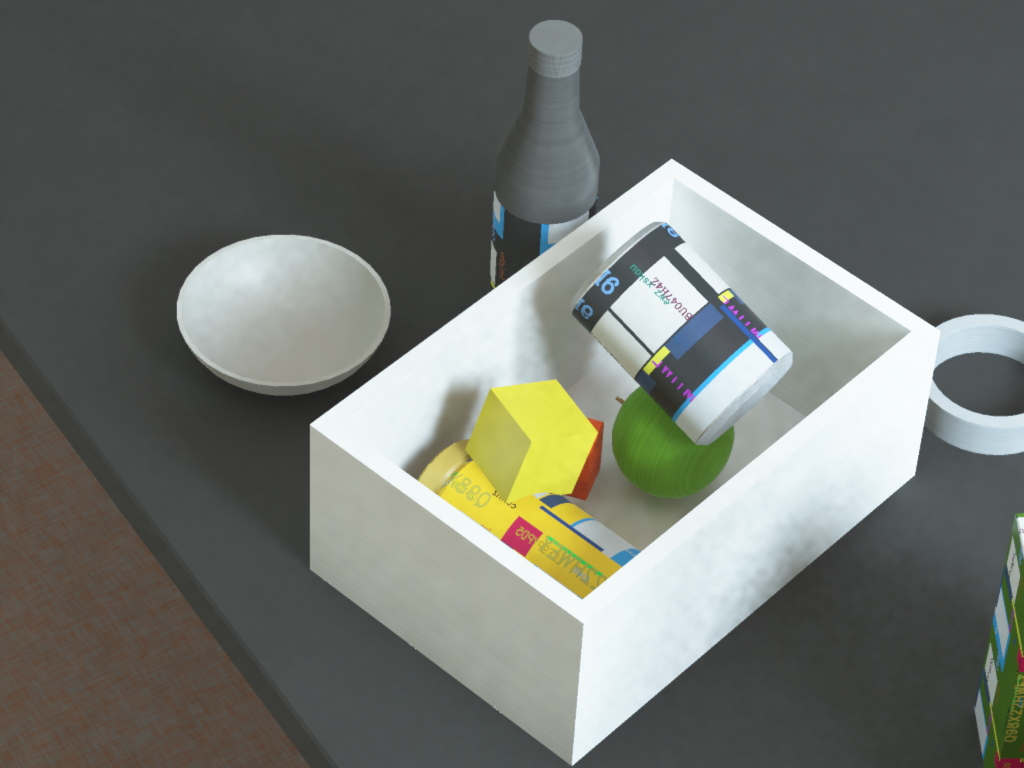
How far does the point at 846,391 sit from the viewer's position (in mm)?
2023

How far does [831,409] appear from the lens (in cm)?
201.3

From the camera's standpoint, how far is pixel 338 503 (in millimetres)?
2013

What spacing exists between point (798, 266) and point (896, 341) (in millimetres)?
74

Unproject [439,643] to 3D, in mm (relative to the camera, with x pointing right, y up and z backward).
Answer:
(-40, -143, -2017)

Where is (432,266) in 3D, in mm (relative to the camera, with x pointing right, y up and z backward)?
(-49, 72, -2249)

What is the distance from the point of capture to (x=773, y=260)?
83.15 inches

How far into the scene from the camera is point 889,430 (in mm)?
2079

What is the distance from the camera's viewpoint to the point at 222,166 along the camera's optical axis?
2303 mm

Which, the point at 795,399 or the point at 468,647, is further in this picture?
the point at 795,399

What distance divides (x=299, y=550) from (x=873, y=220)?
450 mm

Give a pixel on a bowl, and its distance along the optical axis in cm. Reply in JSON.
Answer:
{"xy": [283, 313], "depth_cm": 221.0}

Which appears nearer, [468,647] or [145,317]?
[468,647]

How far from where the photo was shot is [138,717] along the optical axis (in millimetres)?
3044

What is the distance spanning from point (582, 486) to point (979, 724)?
26.9 centimetres

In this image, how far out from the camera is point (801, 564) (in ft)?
6.841

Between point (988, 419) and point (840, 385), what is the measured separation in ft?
0.300
